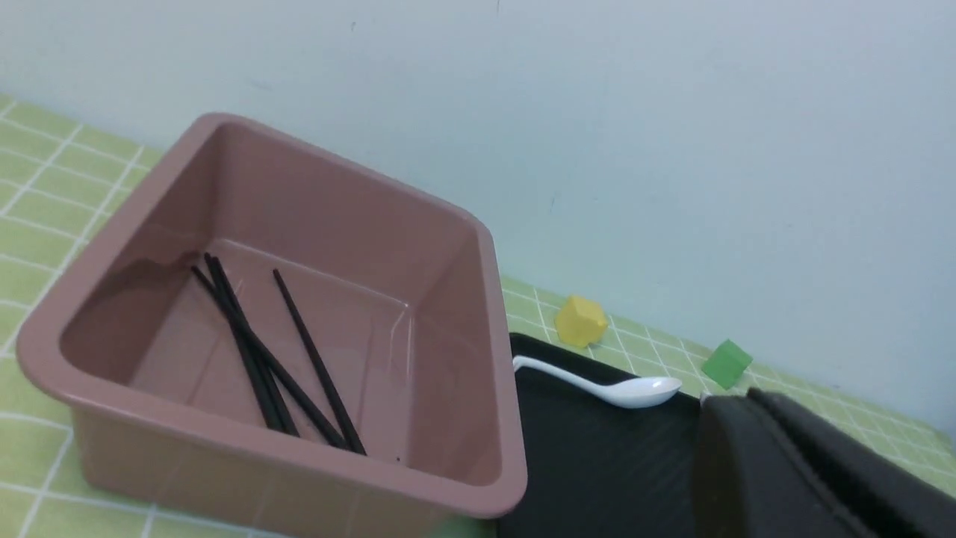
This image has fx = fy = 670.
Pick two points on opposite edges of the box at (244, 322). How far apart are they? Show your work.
Real span ≈ 22.9 cm
Opposite edges: (62, 275), (515, 392)
Span in the image = √((515 - 62)² + (392 - 275)²) = 468 px
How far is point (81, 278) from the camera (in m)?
0.296
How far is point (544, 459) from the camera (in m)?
0.483
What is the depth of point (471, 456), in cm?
36.3
